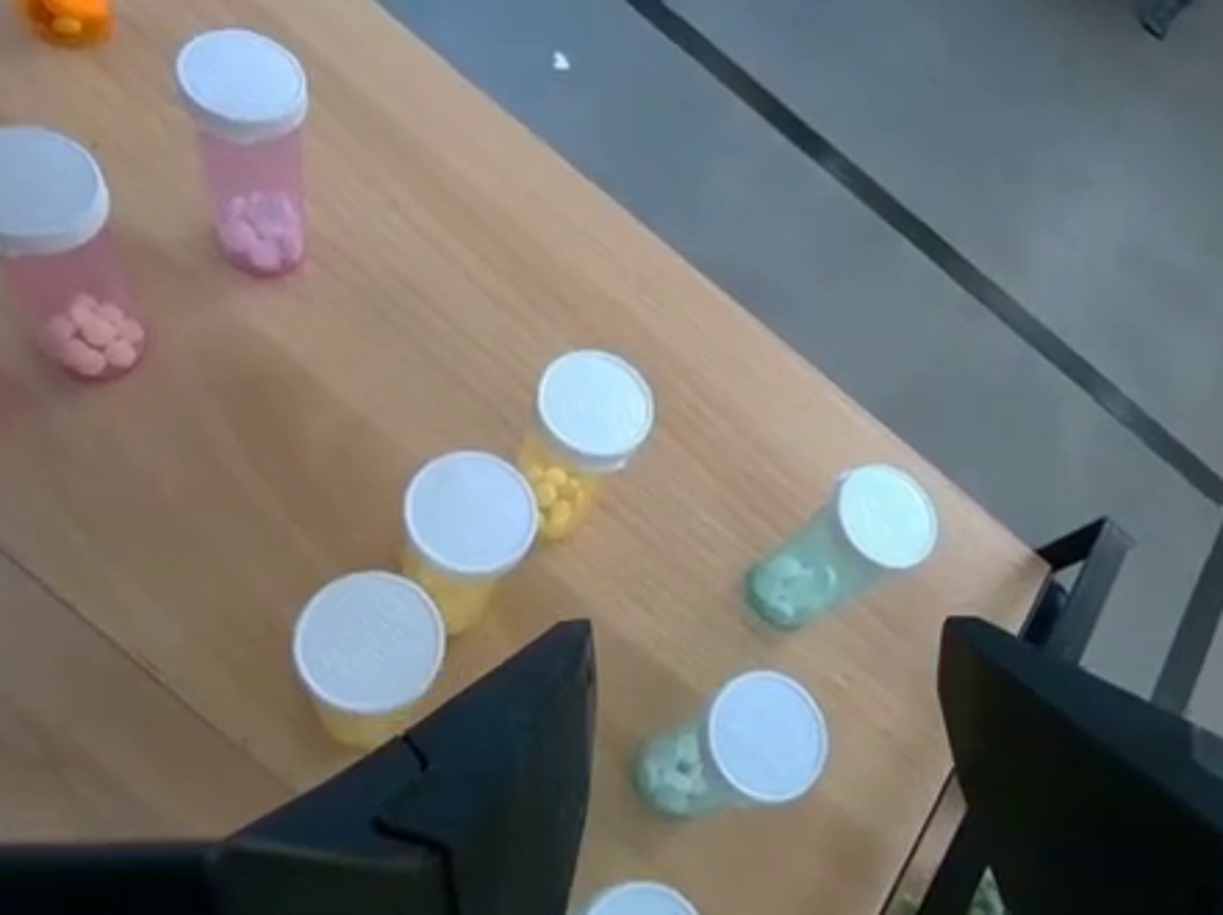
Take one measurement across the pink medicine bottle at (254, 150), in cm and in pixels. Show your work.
Actual size ≈ 2.4 cm
Edge pixels: (203, 163), (300, 139)
Size in the image = √((300 − 203)² + (163 − 139)²) = 100 px
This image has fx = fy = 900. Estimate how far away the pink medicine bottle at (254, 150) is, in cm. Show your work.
Depth = focal length × actual size / size in the image = 900 × 2.4 / 100 = 21.6 cm
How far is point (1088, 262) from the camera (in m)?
2.00
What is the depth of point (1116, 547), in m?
0.28
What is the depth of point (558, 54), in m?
1.70
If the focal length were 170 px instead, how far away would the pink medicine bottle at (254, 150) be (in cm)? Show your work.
Depth = focal length × actual size / size in the image = 170 × 2.4 / 100 = 4.1 cm
